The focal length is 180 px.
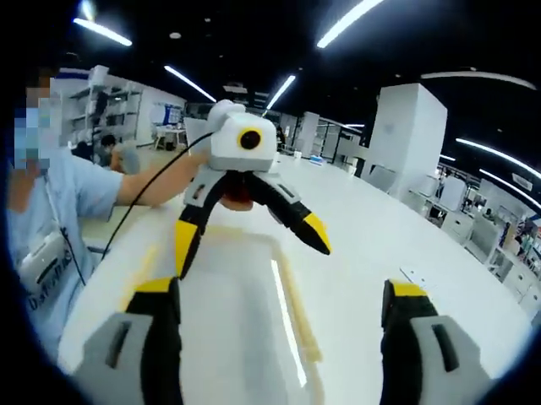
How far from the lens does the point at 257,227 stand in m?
0.38

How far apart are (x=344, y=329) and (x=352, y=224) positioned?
0.36 m

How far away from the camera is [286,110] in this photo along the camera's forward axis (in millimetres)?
5695

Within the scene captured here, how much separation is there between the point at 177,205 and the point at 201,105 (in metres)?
6.61

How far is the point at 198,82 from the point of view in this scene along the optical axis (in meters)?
4.42

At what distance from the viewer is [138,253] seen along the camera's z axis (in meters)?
0.21

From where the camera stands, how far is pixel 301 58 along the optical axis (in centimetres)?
271.0

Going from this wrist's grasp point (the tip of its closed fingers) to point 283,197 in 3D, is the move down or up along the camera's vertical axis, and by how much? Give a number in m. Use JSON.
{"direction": "up", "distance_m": 0.063}

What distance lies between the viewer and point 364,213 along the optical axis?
2.068 feet

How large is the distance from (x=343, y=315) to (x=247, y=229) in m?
0.25

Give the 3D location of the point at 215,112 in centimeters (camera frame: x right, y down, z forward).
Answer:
(-8.2, -11.3, 18.7)

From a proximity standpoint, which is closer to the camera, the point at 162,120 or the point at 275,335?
the point at 275,335

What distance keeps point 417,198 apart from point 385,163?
2.762 ft

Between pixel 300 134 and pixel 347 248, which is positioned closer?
pixel 347 248

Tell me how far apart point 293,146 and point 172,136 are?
4.17 metres

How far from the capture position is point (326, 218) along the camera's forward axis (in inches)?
19.92

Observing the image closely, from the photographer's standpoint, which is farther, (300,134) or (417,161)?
(300,134)

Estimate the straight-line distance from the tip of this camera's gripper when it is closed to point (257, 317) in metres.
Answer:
0.10

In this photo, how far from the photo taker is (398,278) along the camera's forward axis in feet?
0.94

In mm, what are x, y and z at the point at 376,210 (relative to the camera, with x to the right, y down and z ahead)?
(414, 28, 698)

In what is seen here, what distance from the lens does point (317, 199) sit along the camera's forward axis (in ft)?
2.16

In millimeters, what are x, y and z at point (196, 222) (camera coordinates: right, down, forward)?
(-76, 16, 145)

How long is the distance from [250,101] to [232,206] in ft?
20.98

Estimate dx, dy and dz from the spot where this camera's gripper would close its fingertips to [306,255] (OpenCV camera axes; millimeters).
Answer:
(36, 41, 197)

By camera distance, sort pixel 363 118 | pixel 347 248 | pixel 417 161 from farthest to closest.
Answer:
pixel 363 118, pixel 417 161, pixel 347 248

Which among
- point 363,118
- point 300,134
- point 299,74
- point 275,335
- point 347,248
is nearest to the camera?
point 275,335

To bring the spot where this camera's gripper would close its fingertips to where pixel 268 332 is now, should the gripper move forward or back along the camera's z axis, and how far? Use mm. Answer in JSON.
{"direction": "forward", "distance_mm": 36}
